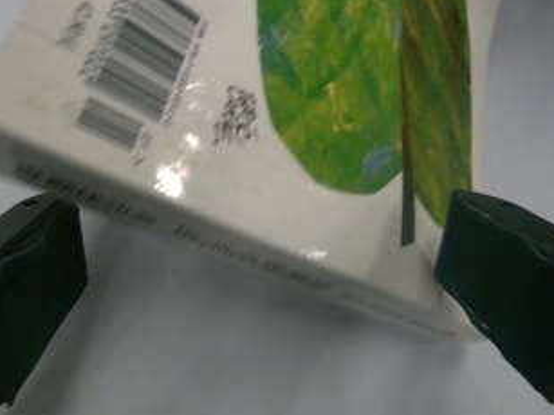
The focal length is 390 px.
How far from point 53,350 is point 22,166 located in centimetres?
5.0

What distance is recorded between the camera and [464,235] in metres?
0.088

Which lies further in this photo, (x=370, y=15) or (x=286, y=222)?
(x=370, y=15)

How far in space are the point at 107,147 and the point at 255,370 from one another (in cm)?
6.9

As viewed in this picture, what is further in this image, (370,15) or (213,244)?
(370,15)

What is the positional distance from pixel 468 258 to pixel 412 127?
0.043 m

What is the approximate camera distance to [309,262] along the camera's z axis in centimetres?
8.8

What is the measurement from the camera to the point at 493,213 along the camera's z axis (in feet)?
0.274

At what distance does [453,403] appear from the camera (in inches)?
4.55

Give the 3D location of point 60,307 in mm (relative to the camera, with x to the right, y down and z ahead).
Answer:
(-44, 21, 76)

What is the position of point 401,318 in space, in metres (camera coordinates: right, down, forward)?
(0.034, 0.031, 0.112)

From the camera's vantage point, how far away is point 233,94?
0.085 meters

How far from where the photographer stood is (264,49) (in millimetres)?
91

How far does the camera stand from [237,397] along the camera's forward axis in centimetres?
9.9

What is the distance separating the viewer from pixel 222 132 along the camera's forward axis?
0.268 ft

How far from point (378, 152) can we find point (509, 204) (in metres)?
0.032

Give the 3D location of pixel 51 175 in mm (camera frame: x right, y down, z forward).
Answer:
(-40, -6, 66)

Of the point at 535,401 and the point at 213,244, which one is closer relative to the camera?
the point at 213,244

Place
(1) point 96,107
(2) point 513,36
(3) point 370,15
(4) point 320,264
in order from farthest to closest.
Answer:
(2) point 513,36, (3) point 370,15, (4) point 320,264, (1) point 96,107

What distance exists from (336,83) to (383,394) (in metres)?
0.085

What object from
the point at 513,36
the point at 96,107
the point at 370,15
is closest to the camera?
the point at 96,107

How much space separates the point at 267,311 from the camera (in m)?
0.110
